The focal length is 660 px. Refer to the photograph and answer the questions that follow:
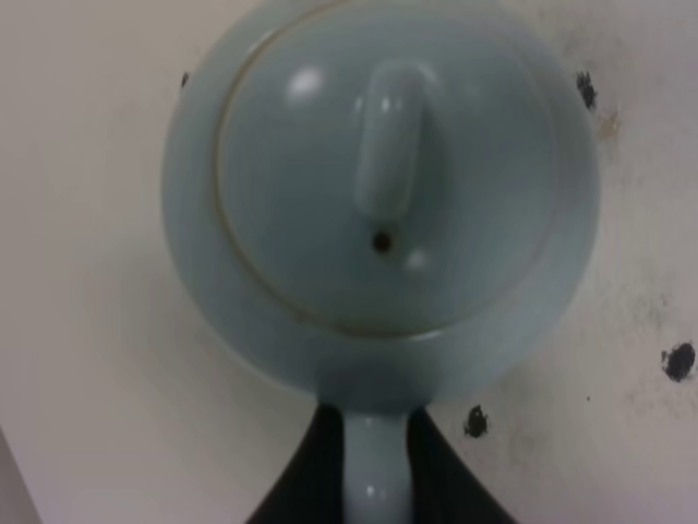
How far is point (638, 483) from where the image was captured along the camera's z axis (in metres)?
0.220

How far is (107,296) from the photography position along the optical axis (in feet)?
0.998

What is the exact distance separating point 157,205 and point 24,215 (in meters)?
0.081

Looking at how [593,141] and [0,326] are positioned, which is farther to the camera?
[0,326]

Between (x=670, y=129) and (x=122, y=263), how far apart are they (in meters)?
0.223

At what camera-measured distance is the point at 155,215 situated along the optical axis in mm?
281

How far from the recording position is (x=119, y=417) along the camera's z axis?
31.8 centimetres

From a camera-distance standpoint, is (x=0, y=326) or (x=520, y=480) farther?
(x=0, y=326)

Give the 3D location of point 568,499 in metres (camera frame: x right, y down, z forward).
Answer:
(0.074, 0.081, 0.231)

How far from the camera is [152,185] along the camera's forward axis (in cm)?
27.8

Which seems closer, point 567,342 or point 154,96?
point 567,342

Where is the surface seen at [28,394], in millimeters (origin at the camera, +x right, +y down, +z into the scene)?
(-168, 66, 343)

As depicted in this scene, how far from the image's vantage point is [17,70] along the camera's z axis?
11.63 inches

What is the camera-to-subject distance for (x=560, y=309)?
0.213 m

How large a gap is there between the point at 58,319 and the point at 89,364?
2.7 centimetres

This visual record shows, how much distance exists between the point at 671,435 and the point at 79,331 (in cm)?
25.5

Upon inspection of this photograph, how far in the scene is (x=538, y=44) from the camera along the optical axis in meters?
0.201
